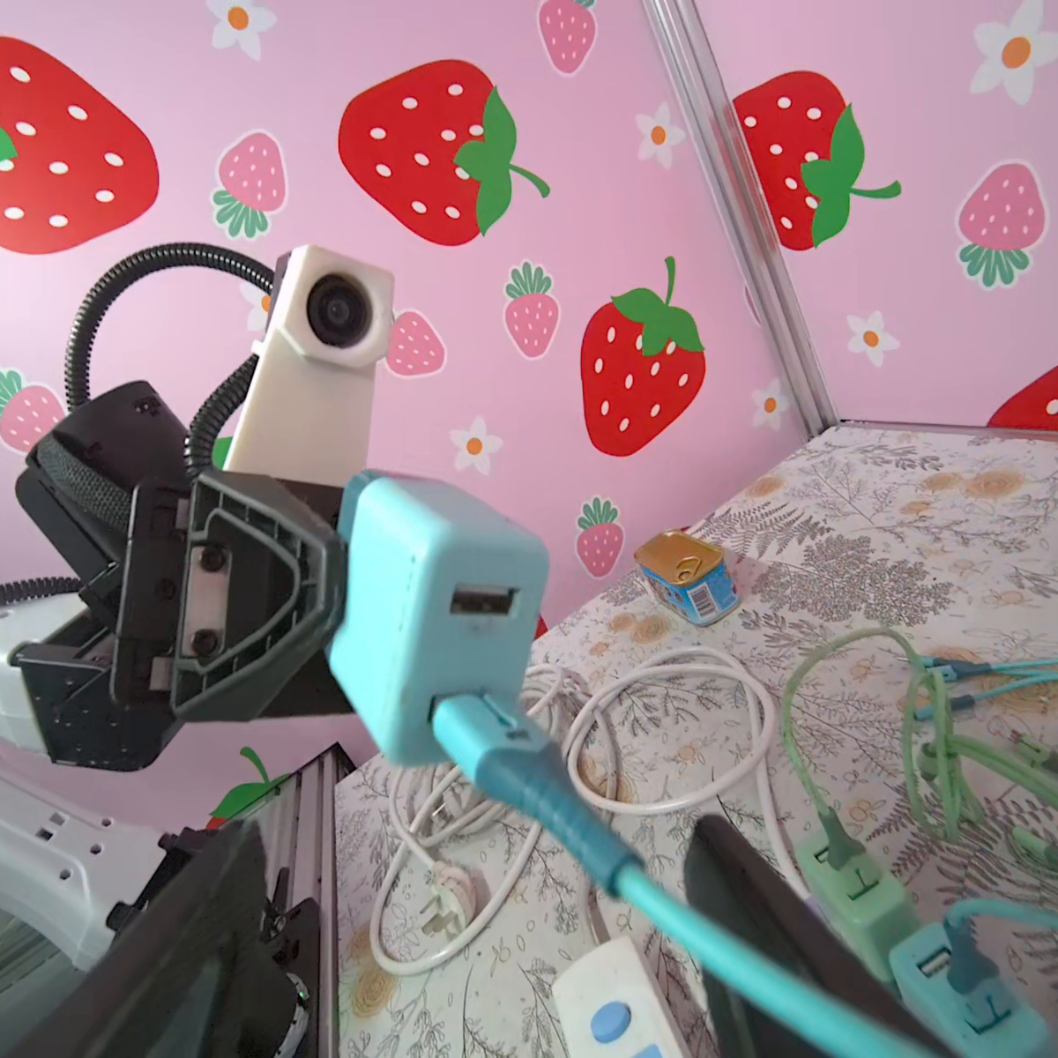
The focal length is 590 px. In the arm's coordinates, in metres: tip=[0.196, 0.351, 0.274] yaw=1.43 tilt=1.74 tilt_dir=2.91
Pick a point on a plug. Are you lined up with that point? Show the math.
Plug: at (954, 989)
Spot straight below the gripper: below the image
Offset right in the image ≈ 0.086 m
Offset up in the image ≈ 0.071 m
Image right, in the arm's axes = (cos(yaw), sin(yaw)) = (cos(1.43), sin(1.43)) = (0.140, 0.990)
Image up, in the arm's axes = (-sin(yaw), cos(yaw)) = (-0.990, 0.140)
Move = offset right × image right + offset up × image up = 0.086 × (0.140, 0.990) + 0.071 × (-0.990, 0.140) = (-0.058, 0.095) m
Target = tip + move = (0.196, 0.351) + (-0.058, 0.095) = (0.138, 0.446) m
Distance to move = √((-0.058)² + 0.095²) = 0.111 m
Lined up (within 0.02 m)? 0.111 ≥ 0.02, so no
